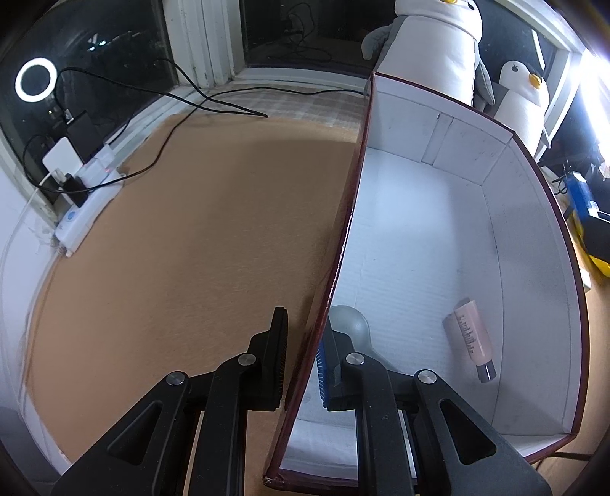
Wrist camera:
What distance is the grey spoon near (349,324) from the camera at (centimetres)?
15.7 centimetres
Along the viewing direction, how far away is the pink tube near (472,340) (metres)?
0.142 metres
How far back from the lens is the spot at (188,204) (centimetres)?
22.1 centimetres
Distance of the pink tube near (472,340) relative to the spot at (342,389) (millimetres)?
146 millimetres
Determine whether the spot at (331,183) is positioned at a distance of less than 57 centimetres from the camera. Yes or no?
yes
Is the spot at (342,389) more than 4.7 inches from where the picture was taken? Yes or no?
no
